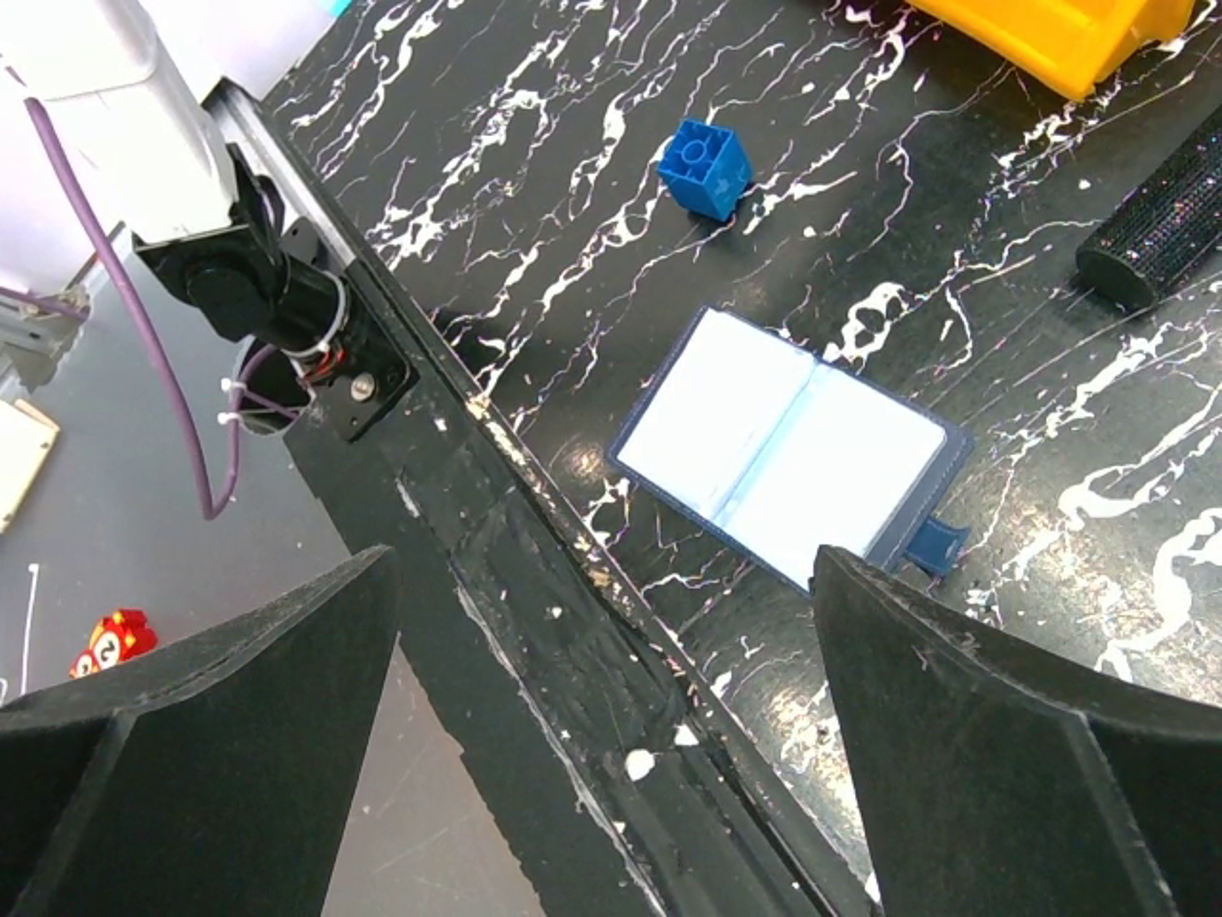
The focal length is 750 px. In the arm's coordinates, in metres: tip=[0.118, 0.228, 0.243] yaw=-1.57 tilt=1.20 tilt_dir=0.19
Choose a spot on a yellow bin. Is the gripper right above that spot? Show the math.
Yellow bin: at (1066, 42)
Where the gripper would land: (826, 637)
Offset right in the picture ≈ 0.133 m
Offset up in the picture ≈ 0.245 m
Picture right, in the arm's axes = (cos(yaw), sin(yaw)) = (cos(-1.57), sin(-1.57)) = (0.001, -1.000)
Picture up, in the arm's axes = (-sin(yaw), cos(yaw)) = (1.000, 0.001)
Move = offset right * picture right + offset up * picture up = 0.133 * (0.001, -1.000) + 0.245 * (1.000, 0.001) = (0.245, -0.133) m
New position = tip + move = (0.118, 0.228) + (0.245, -0.133) = (0.363, 0.095) m
Length of the move = sqrt(0.245^2 + (-0.133)^2) = 0.279 m
Lined up (within 0.02 m)? 0.279 >= 0.02, so no
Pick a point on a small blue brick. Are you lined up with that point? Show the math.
Small blue brick: at (707, 170)
Where the gripper would land: (826, 637)
Offset right in the picture ≈ -0.034 m
Offset up in the picture ≈ 0.238 m
Picture right, in the arm's axes = (cos(yaw), sin(yaw)) = (cos(-1.57), sin(-1.57)) = (0.001, -1.000)
Picture up, in the arm's axes = (-sin(yaw), cos(yaw)) = (1.000, 0.001)
Move = offset right * picture right + offset up * picture up = -0.034 * (0.001, -1.000) + 0.238 * (1.000, 0.001) = (0.238, 0.034) m
New position = tip + move = (0.118, 0.228) + (0.238, 0.034) = (0.356, 0.262) m
Length of the move = sqrt(0.238^2 + 0.034^2) = 0.240 m
Lined up (within 0.02 m)? 0.240 >= 0.02, so no
